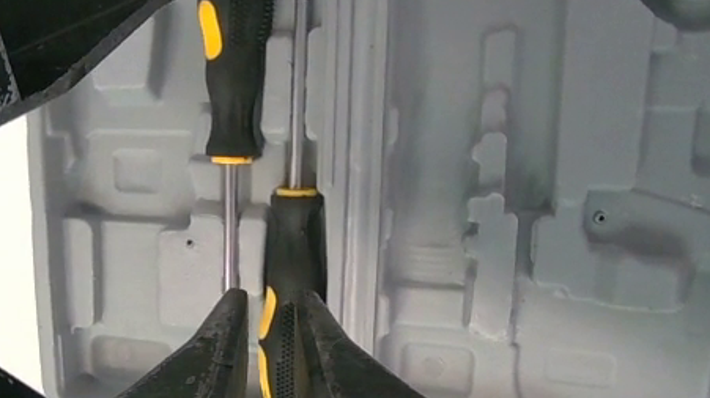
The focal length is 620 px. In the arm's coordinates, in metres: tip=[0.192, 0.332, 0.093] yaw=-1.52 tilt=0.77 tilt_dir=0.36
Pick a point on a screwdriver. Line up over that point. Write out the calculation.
Screwdriver: pixel (295, 238)
Going straight down, the gripper lands at: (321, 250)
Gap right in the picture ≈ -0.009 m
Gap up in the picture ≈ 0.003 m
Picture right, in the arm's axes = (cos(yaw), sin(yaw)) = (cos(-1.52), sin(-1.52)) = (0.051, -0.999)
Picture up, in the arm's axes = (-sin(yaw), cos(yaw)) = (0.999, 0.051)
Move = gap right × picture right + gap up × picture up = -0.009 × (0.051, -0.999) + 0.003 × (0.999, 0.051) = (0.003, 0.009) m
Goal = tip + move = (0.192, 0.332) + (0.003, 0.009) = (0.195, 0.341) m
Length of the move = √(0.003² + 0.009²) = 0.009 m
Already lined up (within 0.02 m)? 0.009 < 0.02, so yes
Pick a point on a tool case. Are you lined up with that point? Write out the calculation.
Tool case: pixel (543, 58)
Going straight down, the gripper lands at: (321, 250)
Gap right in the picture ≈ 0.068 m
Gap up in the picture ≈ 0.063 m
Picture right, in the arm's axes = (cos(yaw), sin(yaw)) = (cos(-1.52), sin(-1.52)) = (0.051, -0.999)
Picture up, in the arm's axes = (-sin(yaw), cos(yaw)) = (0.999, 0.051)
Move = gap right × picture right + gap up × picture up = 0.068 × (0.051, -0.999) + 0.063 × (0.999, 0.051) = (0.066, -0.065) m
Goal = tip + move = (0.192, 0.332) + (0.066, -0.065) = (0.258, 0.267) m
Length of the move = √(0.066² + (-0.065)²) = 0.093 m
Lined up (within 0.02 m)? 0.093 ≥ 0.02, so no
